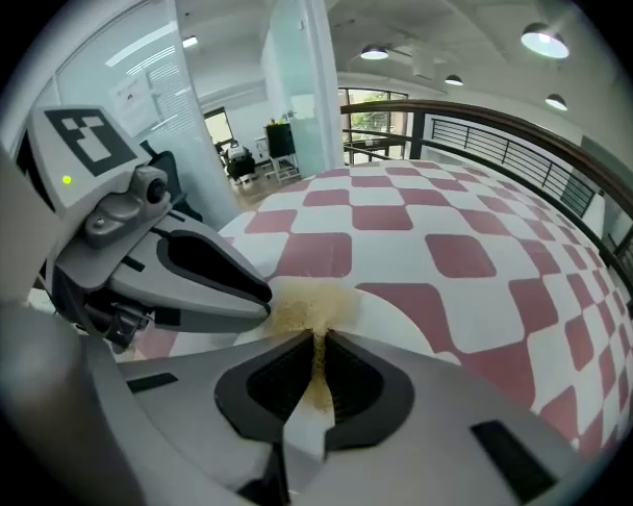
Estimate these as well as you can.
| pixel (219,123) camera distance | 2.585 meters |
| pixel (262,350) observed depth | 0.073 meters |
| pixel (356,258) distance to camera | 0.166 meters |
